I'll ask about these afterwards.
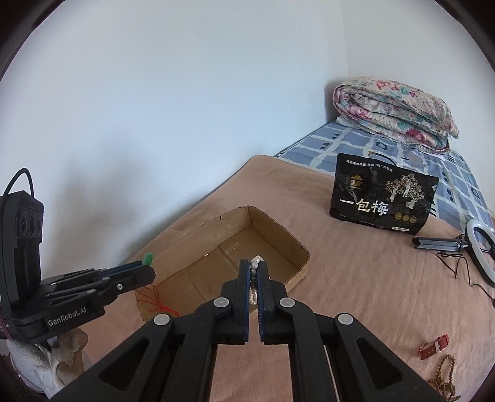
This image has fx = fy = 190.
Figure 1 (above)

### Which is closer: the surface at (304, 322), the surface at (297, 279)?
the surface at (304, 322)

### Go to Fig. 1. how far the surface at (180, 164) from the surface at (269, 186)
about 238 millimetres

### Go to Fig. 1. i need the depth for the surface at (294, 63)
about 559 millimetres

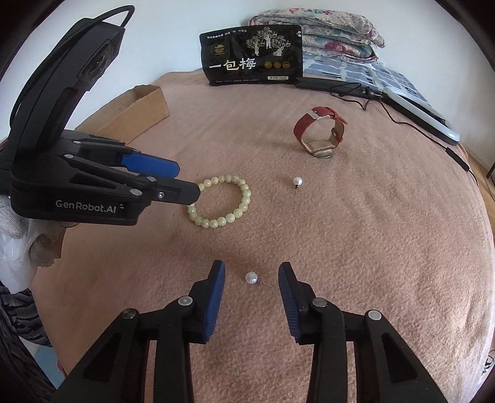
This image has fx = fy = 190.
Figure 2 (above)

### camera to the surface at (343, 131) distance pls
about 181 millimetres

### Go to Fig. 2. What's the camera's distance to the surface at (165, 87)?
about 446 millimetres

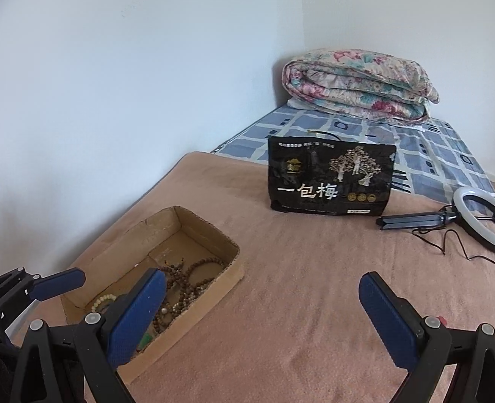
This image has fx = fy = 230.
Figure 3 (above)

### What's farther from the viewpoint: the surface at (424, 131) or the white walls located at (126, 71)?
the surface at (424, 131)

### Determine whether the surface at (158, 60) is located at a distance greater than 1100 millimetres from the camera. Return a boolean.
false

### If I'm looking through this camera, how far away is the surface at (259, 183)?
about 536 millimetres

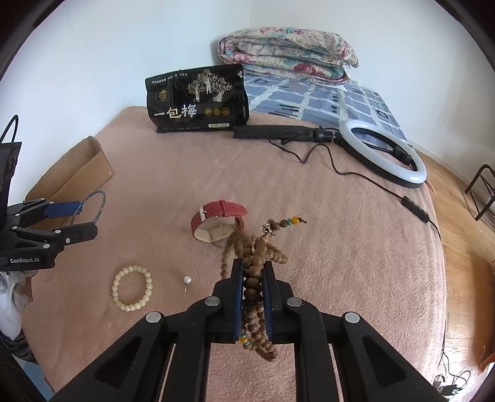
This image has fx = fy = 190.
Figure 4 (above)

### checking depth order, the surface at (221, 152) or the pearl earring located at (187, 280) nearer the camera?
the pearl earring located at (187, 280)

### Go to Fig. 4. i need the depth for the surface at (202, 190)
about 279 millimetres

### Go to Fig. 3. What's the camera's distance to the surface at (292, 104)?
about 1059 millimetres

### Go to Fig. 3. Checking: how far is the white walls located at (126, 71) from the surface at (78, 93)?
about 125 millimetres

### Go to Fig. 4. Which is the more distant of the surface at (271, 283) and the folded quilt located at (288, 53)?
the folded quilt located at (288, 53)

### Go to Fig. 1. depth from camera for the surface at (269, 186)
about 504 millimetres

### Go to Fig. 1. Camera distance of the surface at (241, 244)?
about 366 millimetres

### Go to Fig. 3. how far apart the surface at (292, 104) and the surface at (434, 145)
about 697 millimetres

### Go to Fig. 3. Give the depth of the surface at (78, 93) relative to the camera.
about 324 millimetres

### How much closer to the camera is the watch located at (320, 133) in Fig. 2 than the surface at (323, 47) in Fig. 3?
961 millimetres

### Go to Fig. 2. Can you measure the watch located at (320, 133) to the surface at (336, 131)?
about 40 millimetres

